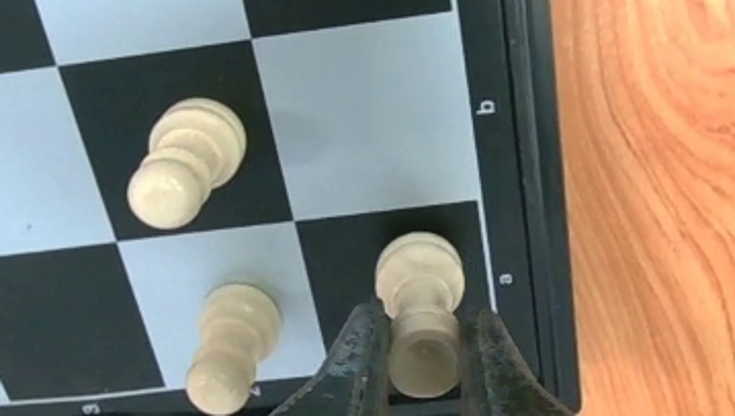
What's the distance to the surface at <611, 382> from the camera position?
20.4 cm.
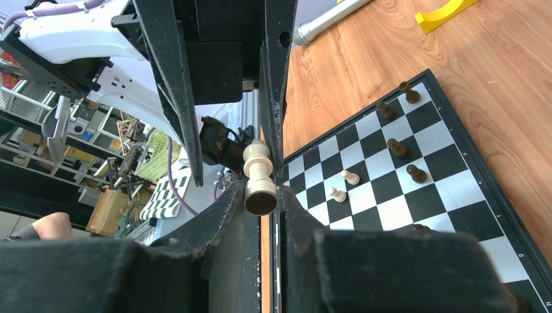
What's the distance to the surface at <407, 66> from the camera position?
43.0 cm.
